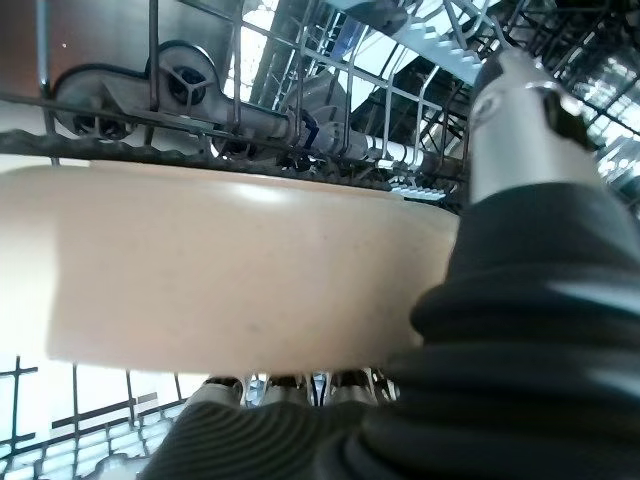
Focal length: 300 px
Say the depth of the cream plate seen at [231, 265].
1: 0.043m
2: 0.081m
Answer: 2
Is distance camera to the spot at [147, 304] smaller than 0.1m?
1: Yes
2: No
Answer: 1
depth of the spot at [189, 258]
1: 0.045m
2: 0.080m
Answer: 2
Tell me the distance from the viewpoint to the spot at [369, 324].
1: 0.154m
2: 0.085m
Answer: 2
